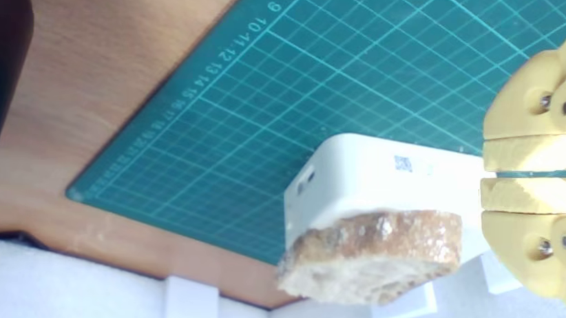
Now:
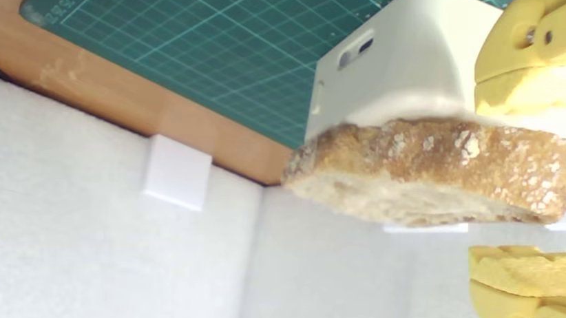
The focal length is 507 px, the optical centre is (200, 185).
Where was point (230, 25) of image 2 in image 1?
[217, 177]
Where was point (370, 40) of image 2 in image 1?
[313, 172]
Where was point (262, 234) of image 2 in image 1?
out of view
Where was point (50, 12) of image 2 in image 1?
[88, 190]
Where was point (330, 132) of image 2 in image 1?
[301, 238]
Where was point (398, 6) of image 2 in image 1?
[325, 148]
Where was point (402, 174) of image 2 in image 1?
[350, 254]
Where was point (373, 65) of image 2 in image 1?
[318, 187]
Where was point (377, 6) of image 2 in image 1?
[312, 150]
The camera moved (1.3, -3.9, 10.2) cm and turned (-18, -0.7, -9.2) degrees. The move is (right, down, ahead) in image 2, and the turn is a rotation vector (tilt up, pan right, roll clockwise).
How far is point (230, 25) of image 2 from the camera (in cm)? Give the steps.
Match in image 1: (217, 177)
Lens distortion: small
Without the rotation = (217, 177) rotated by (18, 0.7, 9.2) degrees = (239, 16)
Parallax in x = 239 - 230 = 9 px, too small to triangulate
Depth by eye ≈ 30.0 cm
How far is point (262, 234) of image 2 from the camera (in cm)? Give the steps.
Match in image 1: out of view, so can't triangulate
Depth by eye ≈ 57.4 cm
